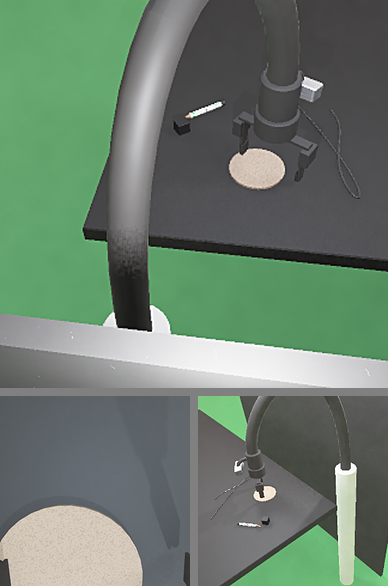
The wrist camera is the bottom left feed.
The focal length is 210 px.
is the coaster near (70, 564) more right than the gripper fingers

nope

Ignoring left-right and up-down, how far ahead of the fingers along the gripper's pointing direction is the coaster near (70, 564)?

0.9 cm

